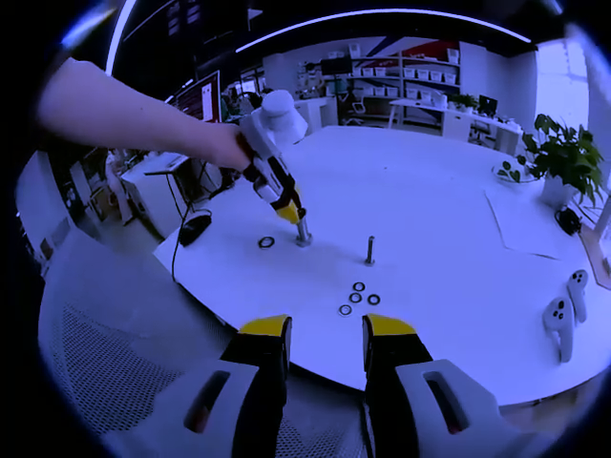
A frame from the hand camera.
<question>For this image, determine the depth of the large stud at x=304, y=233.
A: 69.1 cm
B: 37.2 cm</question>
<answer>B: 37.2 cm</answer>
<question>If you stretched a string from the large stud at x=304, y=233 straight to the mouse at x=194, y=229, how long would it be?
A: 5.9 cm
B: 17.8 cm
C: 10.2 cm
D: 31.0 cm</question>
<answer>D: 31.0 cm</answer>
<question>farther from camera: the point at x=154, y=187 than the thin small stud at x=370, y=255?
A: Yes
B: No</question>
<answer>A: Yes</answer>
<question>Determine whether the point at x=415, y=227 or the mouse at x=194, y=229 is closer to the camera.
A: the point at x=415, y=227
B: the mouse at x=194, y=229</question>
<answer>A: the point at x=415, y=227</answer>
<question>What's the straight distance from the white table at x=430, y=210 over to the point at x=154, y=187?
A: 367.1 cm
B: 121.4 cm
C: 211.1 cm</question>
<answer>C: 211.1 cm</answer>
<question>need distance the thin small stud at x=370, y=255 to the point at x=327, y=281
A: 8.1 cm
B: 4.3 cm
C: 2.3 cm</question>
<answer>A: 8.1 cm</answer>
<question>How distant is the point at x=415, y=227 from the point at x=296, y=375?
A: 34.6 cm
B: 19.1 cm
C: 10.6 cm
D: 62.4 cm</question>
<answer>A: 34.6 cm</answer>
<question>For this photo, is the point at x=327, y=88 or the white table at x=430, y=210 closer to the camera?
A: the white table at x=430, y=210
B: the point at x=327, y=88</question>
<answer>A: the white table at x=430, y=210</answer>
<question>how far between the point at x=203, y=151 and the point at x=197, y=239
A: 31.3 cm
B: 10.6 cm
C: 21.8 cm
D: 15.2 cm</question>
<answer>A: 31.3 cm</answer>
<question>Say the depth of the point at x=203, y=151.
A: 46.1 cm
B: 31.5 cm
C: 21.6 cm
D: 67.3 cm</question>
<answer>C: 21.6 cm</answer>
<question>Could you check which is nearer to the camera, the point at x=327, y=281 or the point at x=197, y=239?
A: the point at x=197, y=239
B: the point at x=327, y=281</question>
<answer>B: the point at x=327, y=281</answer>
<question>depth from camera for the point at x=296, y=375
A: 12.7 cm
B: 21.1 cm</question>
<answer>B: 21.1 cm</answer>
